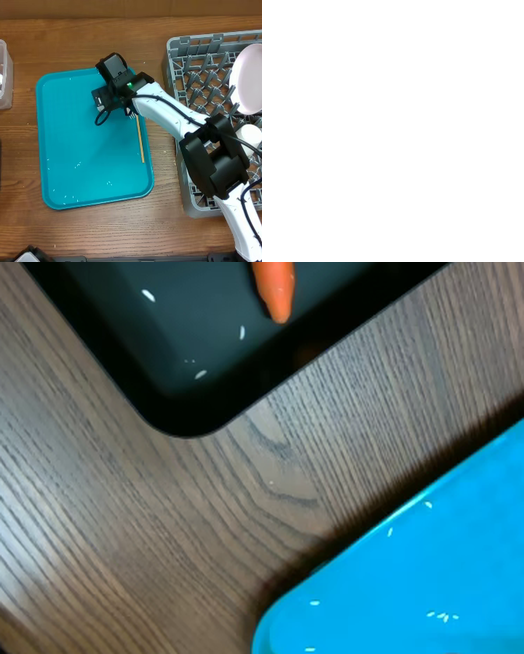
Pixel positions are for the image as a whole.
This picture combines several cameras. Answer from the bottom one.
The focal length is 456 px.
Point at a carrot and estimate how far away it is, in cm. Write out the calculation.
Pixel: (276, 284)
Edge pixels: (257, 291), (293, 291)
Apparent span = 293 - 257 = 36 px
Physical span ≈ 1.6 cm
Distance = focal length · physical span / apparent span = 456 · 1.6 / 36 = 20.3 cm
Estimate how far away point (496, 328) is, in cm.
23.2
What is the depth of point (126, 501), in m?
0.242
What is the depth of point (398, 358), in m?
0.231
